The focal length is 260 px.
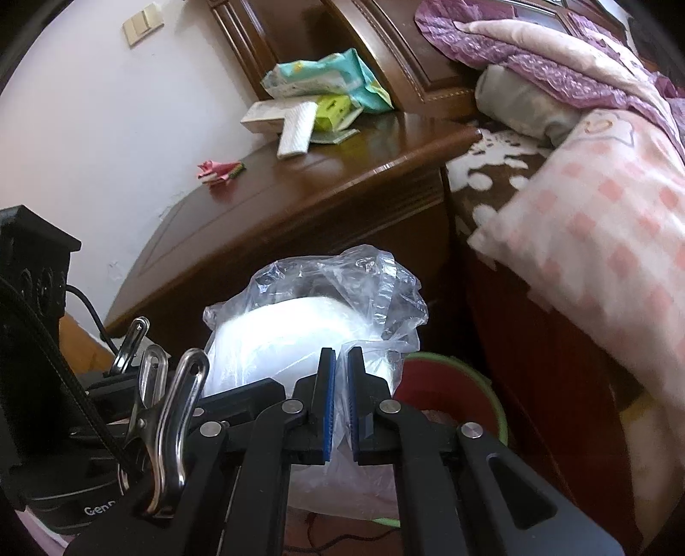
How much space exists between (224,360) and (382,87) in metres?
0.396

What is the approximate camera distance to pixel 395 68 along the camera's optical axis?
28.4cm

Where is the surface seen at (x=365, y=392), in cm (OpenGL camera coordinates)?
(0.9, -3.8, -9.1)

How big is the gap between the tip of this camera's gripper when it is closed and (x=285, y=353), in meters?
0.030

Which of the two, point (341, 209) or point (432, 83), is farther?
point (432, 83)

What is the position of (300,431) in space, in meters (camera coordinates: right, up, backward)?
(-0.013, -0.045, -0.072)

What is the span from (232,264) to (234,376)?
0.328 feet

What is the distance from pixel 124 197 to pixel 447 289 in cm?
70.0

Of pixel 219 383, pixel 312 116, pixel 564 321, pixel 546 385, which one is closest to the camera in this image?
pixel 219 383

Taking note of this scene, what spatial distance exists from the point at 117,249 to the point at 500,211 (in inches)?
30.99

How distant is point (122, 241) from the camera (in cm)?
49.8

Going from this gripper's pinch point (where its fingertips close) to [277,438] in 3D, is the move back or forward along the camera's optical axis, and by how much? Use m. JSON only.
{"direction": "back", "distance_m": 0.065}

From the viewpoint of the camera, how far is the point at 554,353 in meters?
0.187

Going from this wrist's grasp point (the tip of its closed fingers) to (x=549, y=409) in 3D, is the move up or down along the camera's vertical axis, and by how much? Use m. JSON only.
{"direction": "down", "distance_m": 0.109}

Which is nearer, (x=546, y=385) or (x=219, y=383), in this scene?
(x=219, y=383)

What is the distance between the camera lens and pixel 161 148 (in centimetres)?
40.9

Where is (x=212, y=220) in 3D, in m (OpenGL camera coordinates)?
(-0.135, 0.069, -0.245)

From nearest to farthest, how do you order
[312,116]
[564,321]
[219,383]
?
[219,383] < [564,321] < [312,116]

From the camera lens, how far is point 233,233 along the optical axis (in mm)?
193

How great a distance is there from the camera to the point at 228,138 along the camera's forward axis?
1.475 ft

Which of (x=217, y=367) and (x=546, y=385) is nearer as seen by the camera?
(x=217, y=367)

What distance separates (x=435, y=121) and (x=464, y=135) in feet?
0.190

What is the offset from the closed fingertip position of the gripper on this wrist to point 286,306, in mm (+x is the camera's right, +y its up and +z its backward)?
(-33, 26, -19)

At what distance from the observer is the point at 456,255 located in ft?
1.012

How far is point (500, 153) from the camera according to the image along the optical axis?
0.844 feet

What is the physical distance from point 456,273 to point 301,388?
29.3 cm

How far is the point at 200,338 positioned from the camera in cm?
27.3
